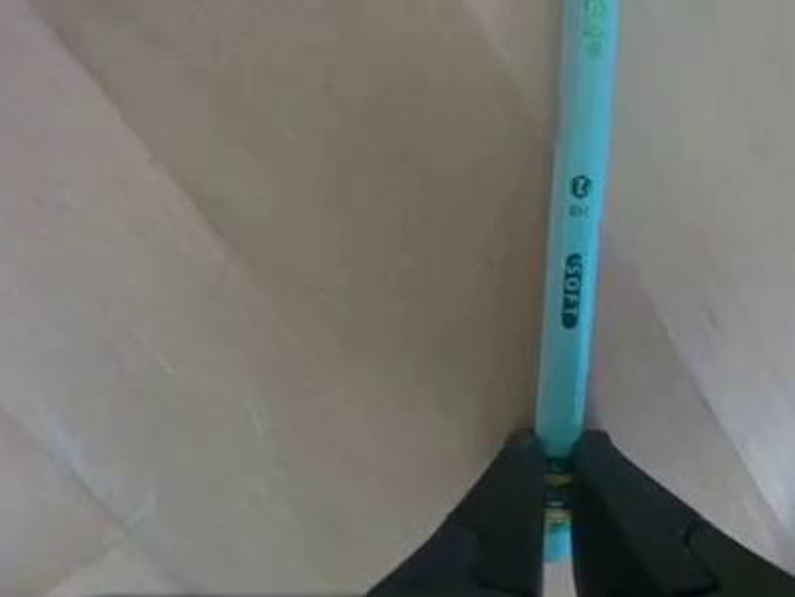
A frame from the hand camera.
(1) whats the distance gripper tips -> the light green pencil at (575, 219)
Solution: about 0.044 meters
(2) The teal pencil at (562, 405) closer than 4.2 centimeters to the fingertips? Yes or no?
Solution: yes
